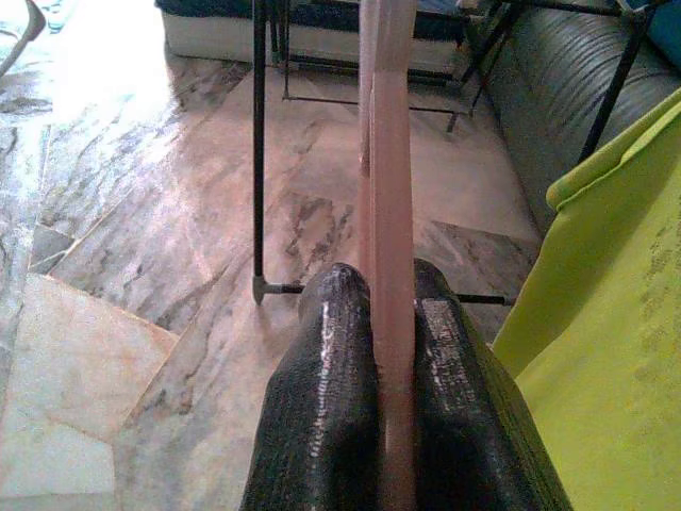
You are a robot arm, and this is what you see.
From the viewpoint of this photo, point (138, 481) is 66 centimeters away.
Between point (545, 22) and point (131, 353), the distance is 108 centimeters.
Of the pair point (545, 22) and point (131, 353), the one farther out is point (545, 22).
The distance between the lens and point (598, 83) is 78 centimeters.
